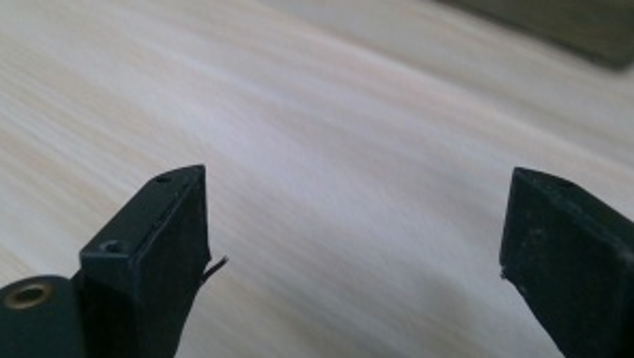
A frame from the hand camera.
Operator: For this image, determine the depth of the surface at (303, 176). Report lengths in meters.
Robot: I'd say 0.142 meters.
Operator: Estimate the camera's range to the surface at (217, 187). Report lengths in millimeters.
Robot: I'd estimate 141 millimeters.
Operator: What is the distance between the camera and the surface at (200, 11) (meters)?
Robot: Estimated at 0.174 meters.
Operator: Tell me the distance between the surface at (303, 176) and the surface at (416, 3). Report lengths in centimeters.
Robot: Around 8.3 centimeters, point to point.
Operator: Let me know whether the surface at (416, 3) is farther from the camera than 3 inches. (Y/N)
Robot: Y
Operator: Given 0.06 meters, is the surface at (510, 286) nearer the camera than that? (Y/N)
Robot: N
